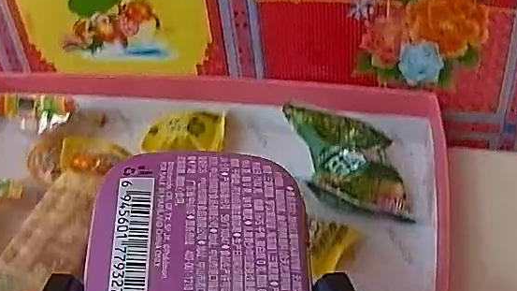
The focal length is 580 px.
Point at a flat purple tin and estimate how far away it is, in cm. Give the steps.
Pixel: (197, 274)
Edge pixels: (82, 282), (311, 282)
Size in pixels = 311 - 82 = 229 px
Actual size ≈ 4.7 cm
Distance = focal length * actual size / size in pixels = 580 * 4.7 / 229 = 11.9 cm
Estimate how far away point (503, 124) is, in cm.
28.4
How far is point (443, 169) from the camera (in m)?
0.240
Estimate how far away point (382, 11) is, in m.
0.262
